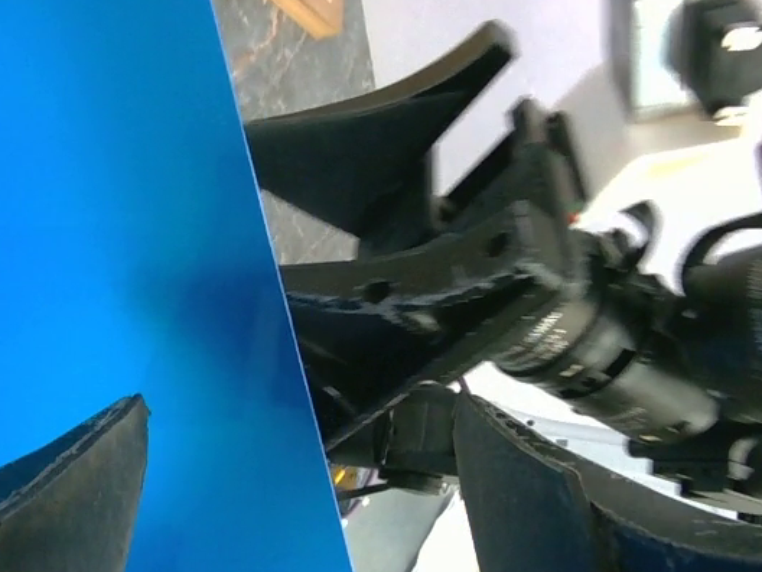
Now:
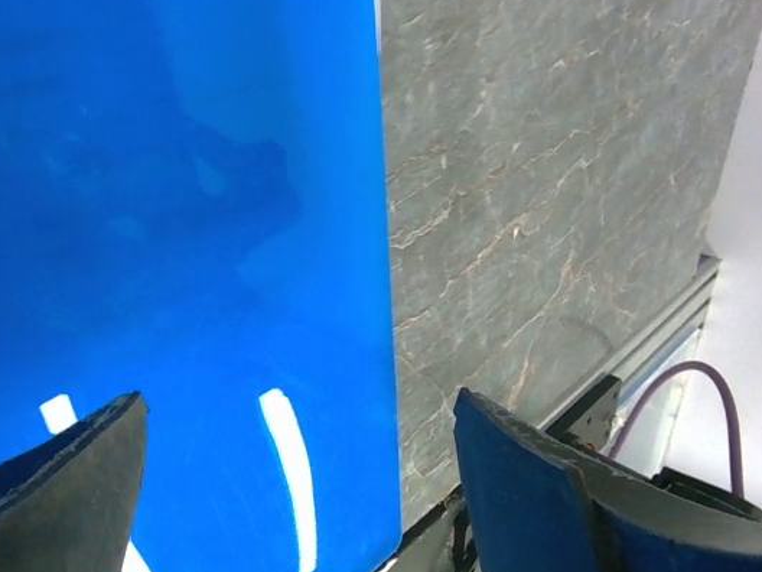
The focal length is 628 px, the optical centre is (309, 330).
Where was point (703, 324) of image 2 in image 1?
hidden
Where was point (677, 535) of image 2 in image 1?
on the gripper
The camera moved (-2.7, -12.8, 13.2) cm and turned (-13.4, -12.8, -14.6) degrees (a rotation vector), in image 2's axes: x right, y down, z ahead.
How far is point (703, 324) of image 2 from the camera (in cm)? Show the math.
Same point in image 1: hidden, so can't triangulate
Depth by eye: about 62.9 cm
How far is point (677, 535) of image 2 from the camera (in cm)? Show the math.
Same point in image 1: it moves with the camera, so can't triangulate
Depth by eye: about 6.6 cm
